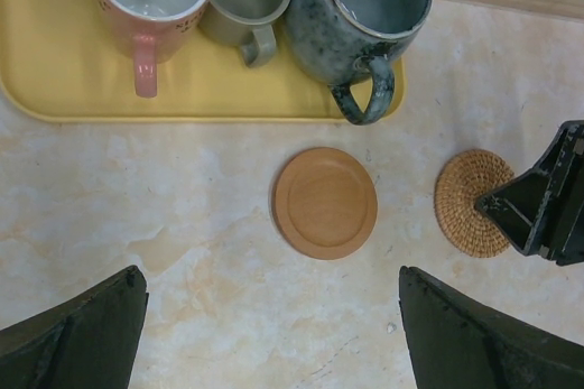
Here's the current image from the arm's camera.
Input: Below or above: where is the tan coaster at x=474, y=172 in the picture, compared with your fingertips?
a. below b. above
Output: b.
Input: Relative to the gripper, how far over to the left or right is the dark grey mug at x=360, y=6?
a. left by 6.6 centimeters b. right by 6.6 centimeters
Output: b.
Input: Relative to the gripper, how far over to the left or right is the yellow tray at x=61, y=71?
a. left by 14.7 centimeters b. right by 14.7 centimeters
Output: a.
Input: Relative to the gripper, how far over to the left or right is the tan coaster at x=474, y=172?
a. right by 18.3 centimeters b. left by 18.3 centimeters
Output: a.
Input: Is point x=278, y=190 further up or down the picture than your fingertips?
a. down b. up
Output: b.
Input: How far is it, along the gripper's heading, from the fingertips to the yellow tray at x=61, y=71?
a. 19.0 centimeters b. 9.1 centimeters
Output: a.
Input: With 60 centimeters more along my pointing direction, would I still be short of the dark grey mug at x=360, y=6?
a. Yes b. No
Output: b.
